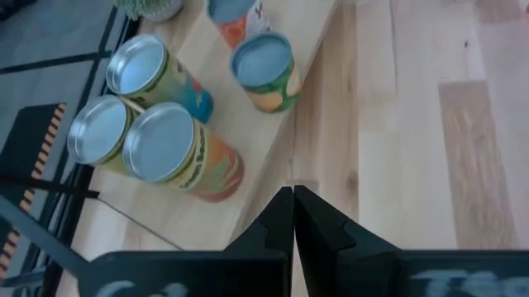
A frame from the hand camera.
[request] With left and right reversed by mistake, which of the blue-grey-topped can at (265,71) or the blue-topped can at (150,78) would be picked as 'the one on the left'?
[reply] the blue-grey-topped can
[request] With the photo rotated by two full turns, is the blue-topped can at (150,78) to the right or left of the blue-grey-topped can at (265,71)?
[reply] left
